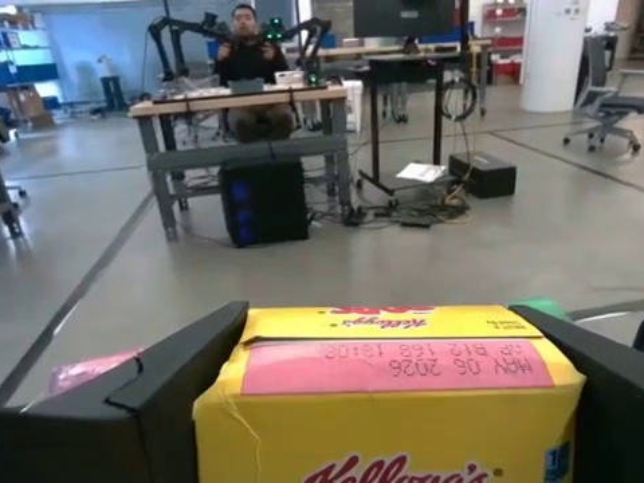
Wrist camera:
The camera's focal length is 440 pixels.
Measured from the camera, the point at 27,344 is 6.2 ft away.
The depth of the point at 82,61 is 19.2 ft.
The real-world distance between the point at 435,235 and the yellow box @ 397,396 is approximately 8.5 ft.
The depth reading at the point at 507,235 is 8.2 ft.
